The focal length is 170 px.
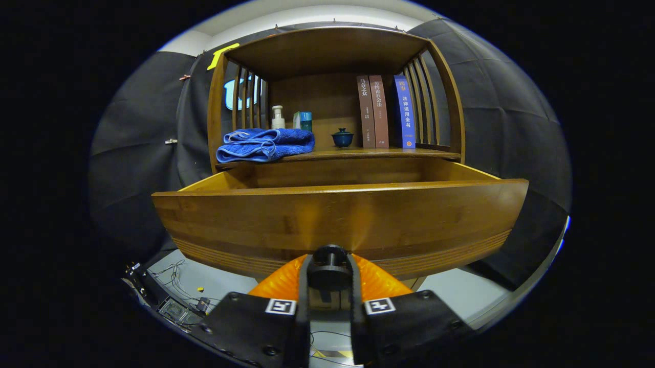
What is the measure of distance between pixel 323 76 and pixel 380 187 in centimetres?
65.0

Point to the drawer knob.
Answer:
(329, 258)

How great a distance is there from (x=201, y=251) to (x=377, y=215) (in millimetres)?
225

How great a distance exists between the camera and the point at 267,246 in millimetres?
145

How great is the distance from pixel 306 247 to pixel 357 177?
1.015 ft

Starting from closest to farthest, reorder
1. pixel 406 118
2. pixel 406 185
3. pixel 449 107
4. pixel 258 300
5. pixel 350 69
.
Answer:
pixel 258 300 < pixel 406 185 < pixel 449 107 < pixel 406 118 < pixel 350 69

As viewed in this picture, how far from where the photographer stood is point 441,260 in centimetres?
14.4

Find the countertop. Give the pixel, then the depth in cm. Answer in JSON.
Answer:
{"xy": [358, 153], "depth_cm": 28.5}

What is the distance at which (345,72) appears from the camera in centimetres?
49.8

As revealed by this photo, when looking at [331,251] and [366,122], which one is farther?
[366,122]

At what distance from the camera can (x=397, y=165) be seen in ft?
1.35

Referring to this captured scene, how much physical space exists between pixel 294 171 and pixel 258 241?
0.30 m

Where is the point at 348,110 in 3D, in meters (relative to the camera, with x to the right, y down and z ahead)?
(0.061, -0.343, 0.556)

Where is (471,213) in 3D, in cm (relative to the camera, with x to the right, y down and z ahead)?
(14.2, 2.6, 12.5)

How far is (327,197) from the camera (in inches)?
4.99

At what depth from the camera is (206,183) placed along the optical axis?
0.25m

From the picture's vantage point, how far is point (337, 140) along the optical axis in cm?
49.4

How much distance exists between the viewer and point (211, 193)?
0.443 feet

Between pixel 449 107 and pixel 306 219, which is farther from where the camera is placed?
pixel 449 107
